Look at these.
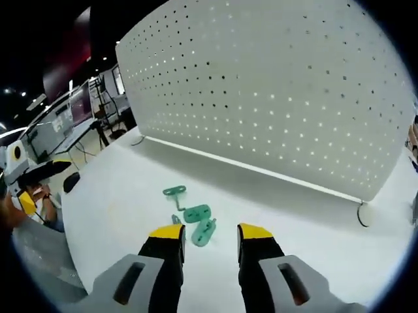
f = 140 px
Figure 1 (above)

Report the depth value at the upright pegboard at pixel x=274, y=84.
I'd estimate 154 millimeters.
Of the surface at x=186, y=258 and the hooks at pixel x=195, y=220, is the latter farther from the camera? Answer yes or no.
Yes.
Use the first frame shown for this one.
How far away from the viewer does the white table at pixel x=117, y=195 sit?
Maybe 261 millimeters.
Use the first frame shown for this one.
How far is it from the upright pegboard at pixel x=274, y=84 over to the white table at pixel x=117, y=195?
Roughly 372 millimeters.
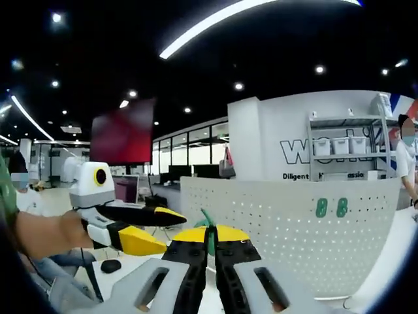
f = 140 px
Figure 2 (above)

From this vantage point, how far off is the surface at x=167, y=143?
Approximately 5796 millimeters.
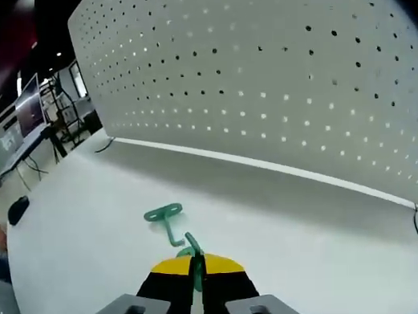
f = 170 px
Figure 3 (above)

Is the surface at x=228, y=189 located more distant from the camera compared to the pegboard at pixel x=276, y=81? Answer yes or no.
Yes.
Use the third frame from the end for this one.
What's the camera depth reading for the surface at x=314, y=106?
Roughly 137 millimeters.
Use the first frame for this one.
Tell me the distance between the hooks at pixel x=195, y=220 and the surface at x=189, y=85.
Roughly 239 millimeters.
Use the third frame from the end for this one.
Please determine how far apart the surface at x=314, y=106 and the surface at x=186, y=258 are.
Straight line: 274 millimeters.
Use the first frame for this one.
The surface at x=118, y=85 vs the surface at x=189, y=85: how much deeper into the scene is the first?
4194 millimeters.
